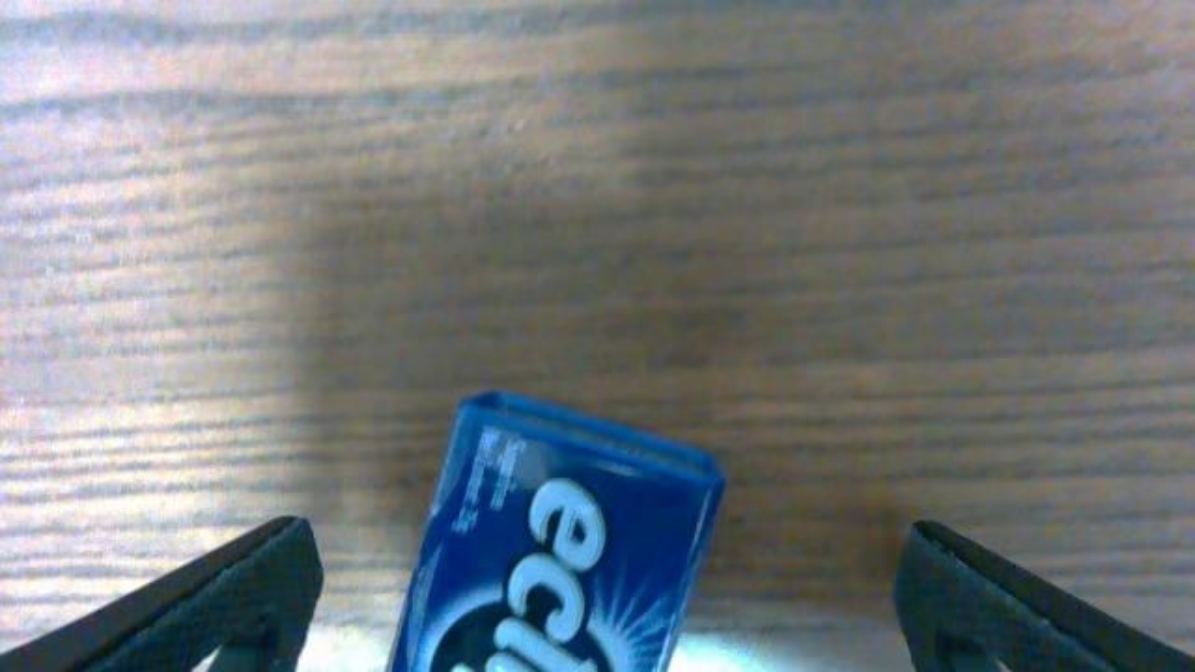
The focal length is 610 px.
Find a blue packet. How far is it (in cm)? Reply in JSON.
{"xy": [574, 504], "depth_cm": 8.3}
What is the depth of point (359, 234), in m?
0.111
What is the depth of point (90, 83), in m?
0.116
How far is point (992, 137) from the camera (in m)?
0.099
